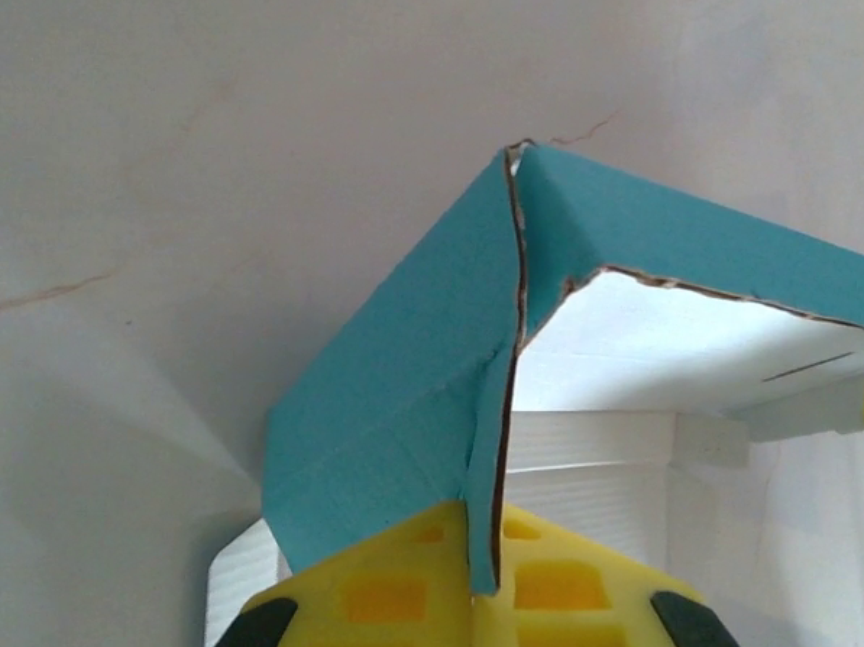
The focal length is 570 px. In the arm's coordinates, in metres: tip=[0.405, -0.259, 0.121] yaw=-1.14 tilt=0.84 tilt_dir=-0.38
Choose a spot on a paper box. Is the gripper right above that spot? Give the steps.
Paper box: at (651, 252)
Where the gripper would land: (279, 470)
Gap right in the image: about 0.012 m
Gap up in the image: about 0.043 m
Image right, in the arm's axes = (cos(yaw), sin(yaw)) = (cos(-1.14), sin(-1.14)) = (0.418, -0.909)
Image up, in the arm's axes = (-sin(yaw), cos(yaw)) = (0.909, 0.418)
Move = gap right * image right + gap up * image up = 0.012 * (0.418, -0.909) + 0.043 * (0.909, 0.418) = (0.044, 0.007) m
Target = tip + move = (0.405, -0.259) + (0.044, 0.007) = (0.449, -0.252) m
Length of the move = sqrt(0.044^2 + 0.007^2) = 0.045 m
Lined up (within 0.02 m)? 0.045 >= 0.02, so no
